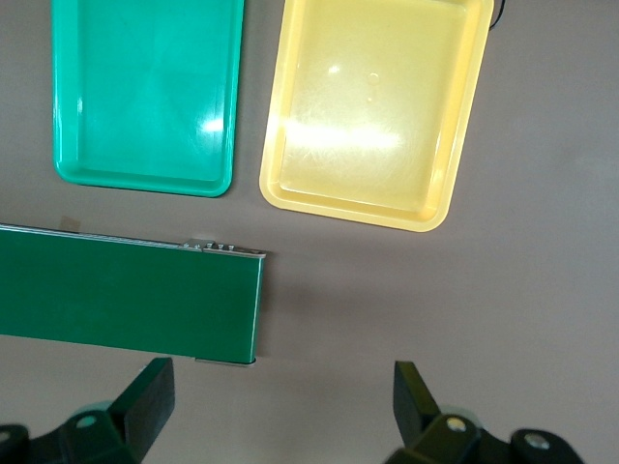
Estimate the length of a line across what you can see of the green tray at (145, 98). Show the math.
Physical size ≈ 25.3 cm
Edges: (53, 98), (236, 98)
Apparent size = 236 - 53 = 183 px
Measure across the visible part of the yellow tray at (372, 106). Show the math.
Physical size ≈ 26.3 cm
Edges: (273, 88), (468, 118)
Apparent size = √((468 - 273)² + (118 - 88)²) = 197 px
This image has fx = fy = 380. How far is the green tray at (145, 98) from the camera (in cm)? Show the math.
Depth = focal length · physical size / apparent size = 380 · 25.3 / 183 = 52.5 cm
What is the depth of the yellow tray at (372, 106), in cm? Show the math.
Depth = focal length · physical size / apparent size = 380 · 26.3 / 197 = 50.7 cm
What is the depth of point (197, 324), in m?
0.506
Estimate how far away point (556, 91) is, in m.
0.515
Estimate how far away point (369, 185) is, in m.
0.540
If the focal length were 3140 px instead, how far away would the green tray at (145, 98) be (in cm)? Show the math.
Depth = focal length · physical size / apparent size = 3140 · 25.3 / 183 = 434.1 cm
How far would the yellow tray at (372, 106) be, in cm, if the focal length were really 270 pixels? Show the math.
Depth = focal length · physical size / apparent size = 270 · 26.3 / 197 = 36.0 cm
